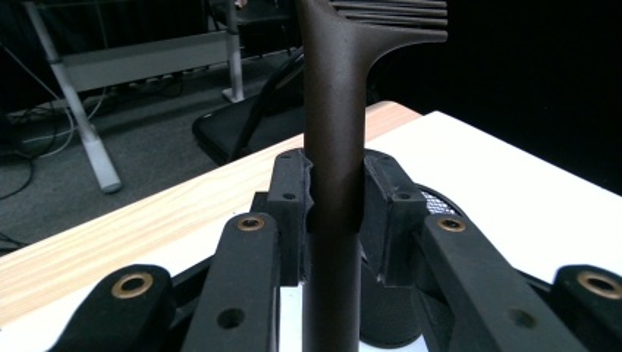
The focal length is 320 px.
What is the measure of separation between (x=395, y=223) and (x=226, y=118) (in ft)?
2.91

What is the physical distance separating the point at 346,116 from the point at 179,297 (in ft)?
0.21

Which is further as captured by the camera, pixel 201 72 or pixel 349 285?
pixel 201 72

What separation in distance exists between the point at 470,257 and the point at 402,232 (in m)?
0.02

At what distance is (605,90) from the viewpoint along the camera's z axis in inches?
30.72

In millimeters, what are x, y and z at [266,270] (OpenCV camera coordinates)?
(-8, 17, 59)

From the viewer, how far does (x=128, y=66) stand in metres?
1.41

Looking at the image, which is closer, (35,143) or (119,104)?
(35,143)

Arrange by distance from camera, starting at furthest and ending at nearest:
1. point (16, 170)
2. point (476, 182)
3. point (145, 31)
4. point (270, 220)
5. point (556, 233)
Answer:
point (145, 31) → point (16, 170) → point (476, 182) → point (556, 233) → point (270, 220)

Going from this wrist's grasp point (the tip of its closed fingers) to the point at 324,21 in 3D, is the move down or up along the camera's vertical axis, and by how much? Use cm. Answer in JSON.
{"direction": "up", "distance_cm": 5.1}

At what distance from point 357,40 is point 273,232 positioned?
61 mm

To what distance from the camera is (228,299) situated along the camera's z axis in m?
0.05

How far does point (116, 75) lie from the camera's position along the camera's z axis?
1397 mm

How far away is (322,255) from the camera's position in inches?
3.92

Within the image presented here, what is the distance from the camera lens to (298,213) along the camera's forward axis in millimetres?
77

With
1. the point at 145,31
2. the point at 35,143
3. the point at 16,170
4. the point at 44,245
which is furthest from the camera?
the point at 145,31

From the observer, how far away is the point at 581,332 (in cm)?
5.6

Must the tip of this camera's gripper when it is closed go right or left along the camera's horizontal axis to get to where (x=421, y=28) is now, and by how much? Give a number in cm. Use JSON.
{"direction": "right", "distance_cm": 2.4}

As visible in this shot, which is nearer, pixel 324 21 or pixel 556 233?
pixel 324 21

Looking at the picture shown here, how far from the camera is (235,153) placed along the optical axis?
0.68 meters

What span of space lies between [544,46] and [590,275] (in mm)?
1034

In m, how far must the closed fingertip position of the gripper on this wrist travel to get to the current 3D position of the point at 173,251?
0.24

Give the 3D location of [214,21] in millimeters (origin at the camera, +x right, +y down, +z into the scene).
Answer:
(-551, -888, 1813)

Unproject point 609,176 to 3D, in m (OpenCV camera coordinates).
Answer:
(0.785, 0.001, 0.832)

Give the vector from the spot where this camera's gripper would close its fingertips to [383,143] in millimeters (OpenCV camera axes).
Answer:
(95, -56, 348)

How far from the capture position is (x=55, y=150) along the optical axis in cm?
141.4

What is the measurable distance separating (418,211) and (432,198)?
17.4 cm
